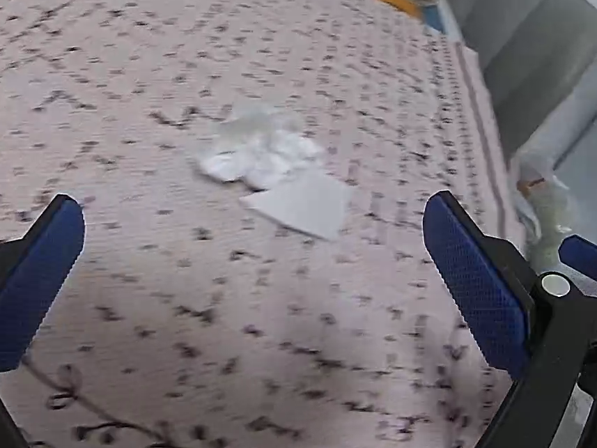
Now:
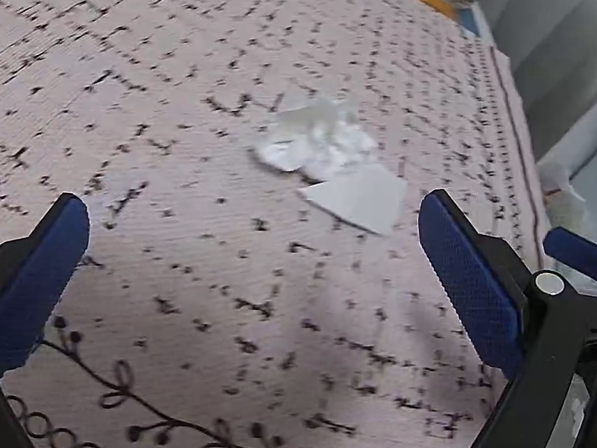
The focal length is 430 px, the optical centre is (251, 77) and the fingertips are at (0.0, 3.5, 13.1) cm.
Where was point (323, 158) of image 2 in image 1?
[262, 167]
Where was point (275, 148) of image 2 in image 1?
[218, 158]
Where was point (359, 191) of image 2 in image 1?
[304, 198]
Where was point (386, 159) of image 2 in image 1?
[336, 163]
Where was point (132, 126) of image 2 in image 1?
[79, 143]
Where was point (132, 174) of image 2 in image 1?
[79, 190]
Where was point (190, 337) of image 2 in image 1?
[133, 343]
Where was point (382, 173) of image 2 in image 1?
[327, 179]
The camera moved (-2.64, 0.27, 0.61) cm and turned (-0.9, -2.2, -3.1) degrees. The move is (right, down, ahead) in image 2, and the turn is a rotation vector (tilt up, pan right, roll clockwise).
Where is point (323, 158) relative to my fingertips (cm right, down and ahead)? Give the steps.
In image 1: (262, 167)
Lens distortion: small
With the camera's turn undone = (262, 167) rotated by (0.9, 2.2, 3.1) degrees = (274, 161)
Disparity in x = 274 − 323 = -49 px
Pixels from centre = 274 − 251 = 23 px
Depth = (focal length × move right − pixels from centre × move ahead) ÷ disparity = (430 × (-2.64) − 23 × 0.61) ÷ (-49) = (-1135.2 − 14.03) ÷ (-49) = -1149.23 ÷ (-49) = 23.5 cm
Right of the camera = (x − centre x) × depth ÷ focal length = (323 − 251) × 23.5 ÷ 430 = 3.9 cm
Down from the camera = (y − centre y) × depth ÷ focal length = (158 − 77) × 23.5 ÷ 430 = 4.4 cm
From the fingertips = (right, down, depth) − fingertips = (3.9, 4.4, 23.5) − (0.0, 3.5, 13.1) = (3.9, 0.9, 10.4) cm
Between the fingers? no
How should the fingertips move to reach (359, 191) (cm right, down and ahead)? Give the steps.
In image 1: (304, 198)
Lens distortion: too large to triangulate
Depth ≈ 23.2 cm
Right of the camera ≈ 6.1 cm
Down from the camera ≈ 6.5 cm
From the fingertips = (right, down, depth) − fingertips = (6.1, 6.5, 23.2) − (0.0, 3.5, 13.1) = (6.1, 3.0, 10.1) cm
Between the fingers? no
